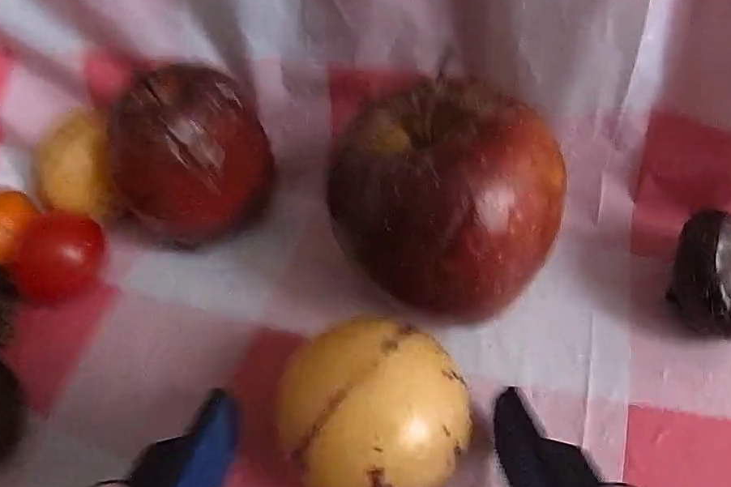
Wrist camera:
Hmm, which would you say is smaller in real life, the dark passion fruit at column 719, row 274 or the red apple?
Answer: The dark passion fruit.
The red apple doesn't move. Which direction in the frame, up or down, does the yellow striped fruit at column 374, row 416 have to travel to reach it?
Answer: Up.
Image-space vertical direction of the dark passion fruit at column 719, row 274 relative to the yellow striped fruit at column 374, row 416: up or down?
Answer: Up.
For the red apple to end up at the dark passion fruit at column 719, row 274, does it shift right or left?
Answer: Right.
